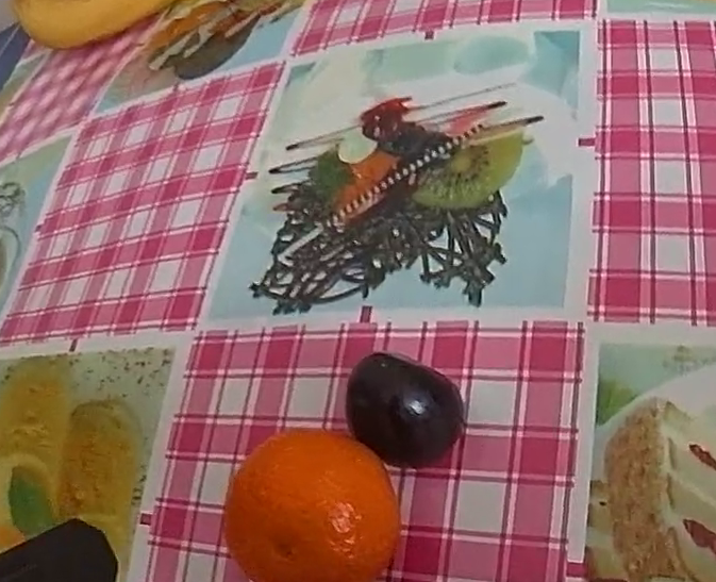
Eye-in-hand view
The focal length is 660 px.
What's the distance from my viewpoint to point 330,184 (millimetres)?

221mm

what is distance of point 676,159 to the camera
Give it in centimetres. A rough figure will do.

17cm

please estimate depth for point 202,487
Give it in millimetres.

182mm

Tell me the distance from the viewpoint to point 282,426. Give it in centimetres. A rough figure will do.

18cm

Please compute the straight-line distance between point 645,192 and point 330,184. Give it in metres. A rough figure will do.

0.10m

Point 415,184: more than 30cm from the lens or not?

no

